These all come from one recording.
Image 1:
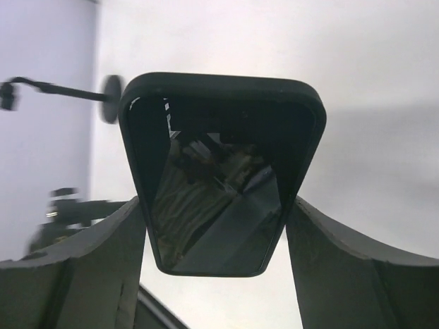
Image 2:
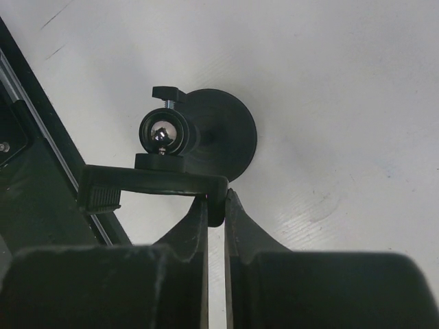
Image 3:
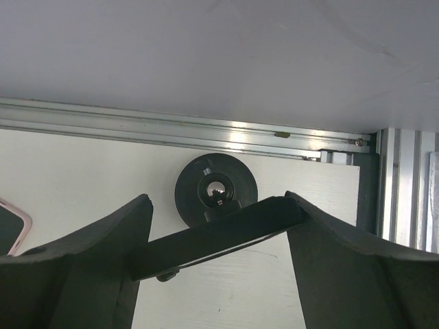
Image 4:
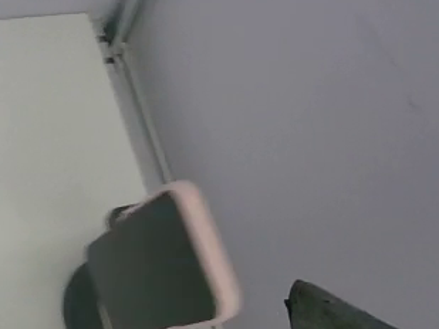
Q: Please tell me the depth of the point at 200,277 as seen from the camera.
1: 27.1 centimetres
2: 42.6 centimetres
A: 1: 27.1 centimetres
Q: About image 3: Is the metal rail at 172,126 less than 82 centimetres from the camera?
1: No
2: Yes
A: 2: Yes
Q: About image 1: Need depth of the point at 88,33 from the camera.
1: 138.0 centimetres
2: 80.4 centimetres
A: 2: 80.4 centimetres
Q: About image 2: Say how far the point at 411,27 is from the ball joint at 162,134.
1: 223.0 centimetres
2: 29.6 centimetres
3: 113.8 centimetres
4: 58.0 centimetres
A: 2: 29.6 centimetres
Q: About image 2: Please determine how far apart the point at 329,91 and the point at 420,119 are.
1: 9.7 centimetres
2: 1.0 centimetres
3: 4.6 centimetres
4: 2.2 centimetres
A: 1: 9.7 centimetres
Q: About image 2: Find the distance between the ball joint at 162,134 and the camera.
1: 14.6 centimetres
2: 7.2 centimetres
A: 1: 14.6 centimetres
